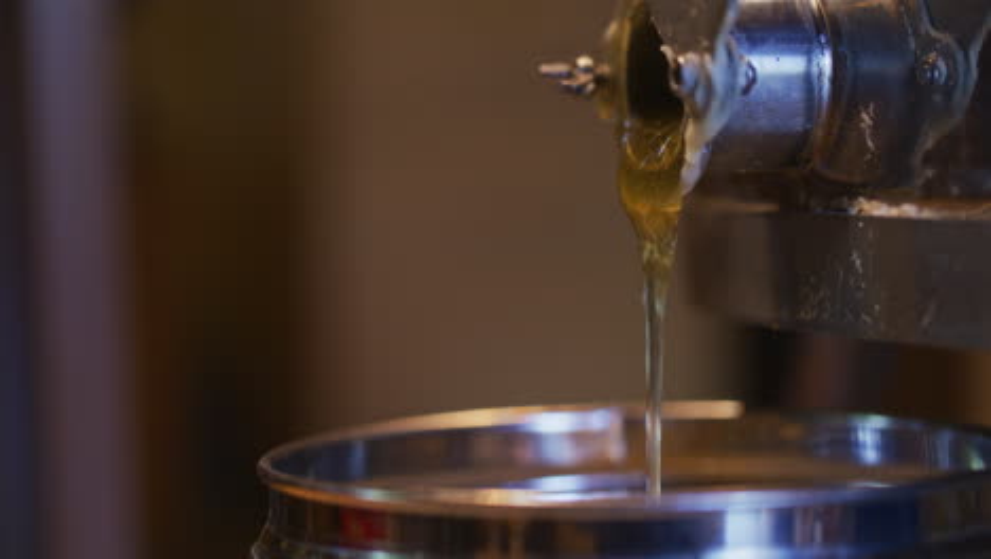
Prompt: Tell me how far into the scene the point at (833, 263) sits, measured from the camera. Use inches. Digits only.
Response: 32

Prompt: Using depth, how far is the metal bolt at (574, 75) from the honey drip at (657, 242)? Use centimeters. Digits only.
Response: 7

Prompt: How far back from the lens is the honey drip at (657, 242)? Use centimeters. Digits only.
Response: 84

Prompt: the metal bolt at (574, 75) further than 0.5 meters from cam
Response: Yep.

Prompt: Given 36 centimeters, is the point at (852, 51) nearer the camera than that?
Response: Nope.

